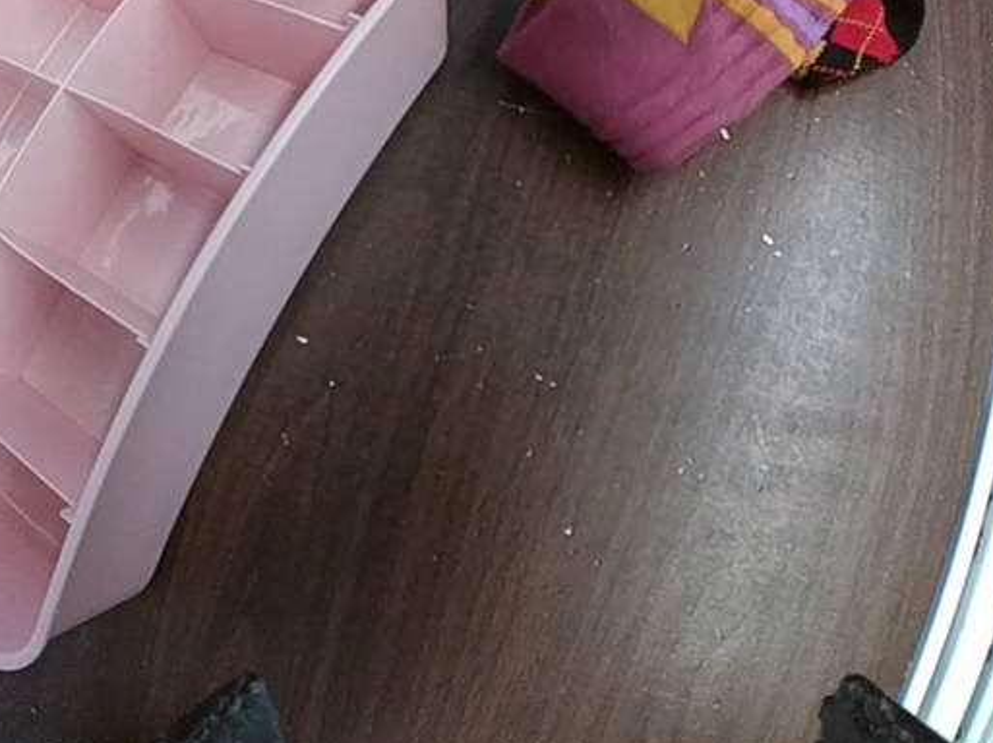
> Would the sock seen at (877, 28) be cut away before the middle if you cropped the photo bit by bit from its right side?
Yes.
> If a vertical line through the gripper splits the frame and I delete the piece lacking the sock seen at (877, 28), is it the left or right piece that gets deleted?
Left.
